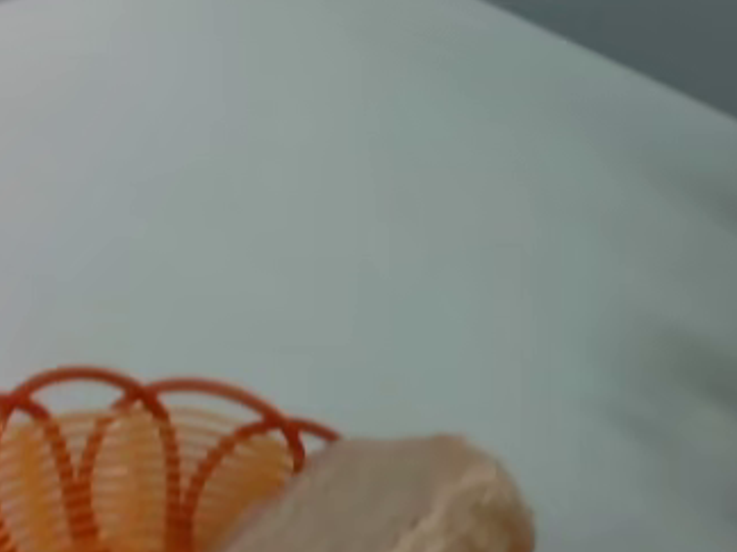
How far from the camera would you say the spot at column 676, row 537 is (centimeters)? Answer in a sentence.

Seen from the camera, the spot at column 676, row 537 lies at a depth of 43.6 cm.

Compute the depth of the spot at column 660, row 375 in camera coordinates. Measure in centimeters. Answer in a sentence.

The spot at column 660, row 375 sits 51.5 cm from the camera.

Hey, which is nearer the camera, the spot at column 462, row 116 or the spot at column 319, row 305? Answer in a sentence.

Measured from the camera, the closer of the spot at column 462, row 116 and the spot at column 319, row 305 is the spot at column 319, row 305.

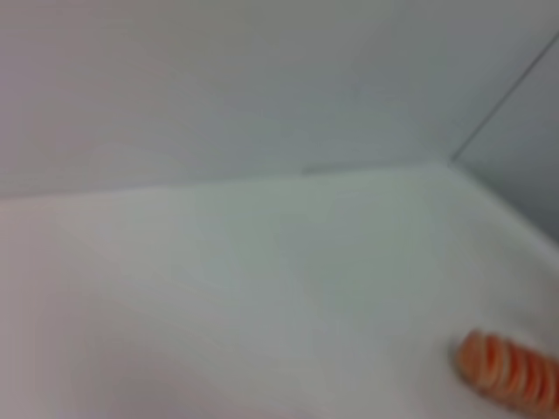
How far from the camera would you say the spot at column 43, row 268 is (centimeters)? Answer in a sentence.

Seen from the camera, the spot at column 43, row 268 lies at a depth of 33.4 cm.

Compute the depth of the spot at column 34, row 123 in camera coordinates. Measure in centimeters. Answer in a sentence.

The spot at column 34, row 123 sits 33.2 cm from the camera.

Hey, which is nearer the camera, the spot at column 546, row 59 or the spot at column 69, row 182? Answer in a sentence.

Measured from the camera, the closer of the spot at column 546, row 59 and the spot at column 69, row 182 is the spot at column 69, row 182.

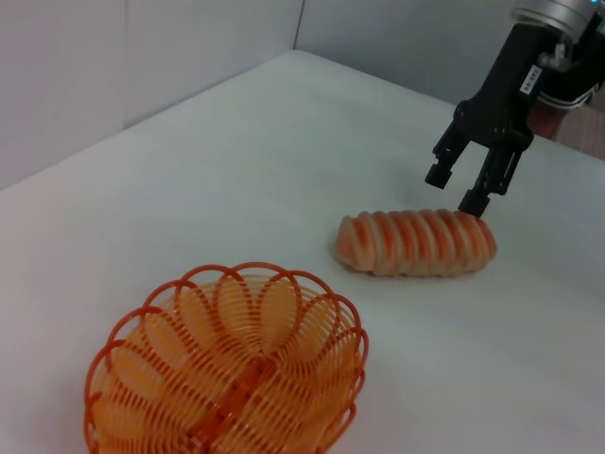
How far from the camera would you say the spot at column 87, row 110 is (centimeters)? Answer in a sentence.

Seen from the camera, the spot at column 87, row 110 lies at a depth of 50.2 cm.

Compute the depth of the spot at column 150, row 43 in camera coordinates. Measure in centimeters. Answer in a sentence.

The spot at column 150, row 43 sits 53.9 cm from the camera.

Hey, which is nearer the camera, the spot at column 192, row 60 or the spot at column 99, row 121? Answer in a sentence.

Measured from the camera, the closer of the spot at column 192, row 60 and the spot at column 99, row 121 is the spot at column 99, row 121.

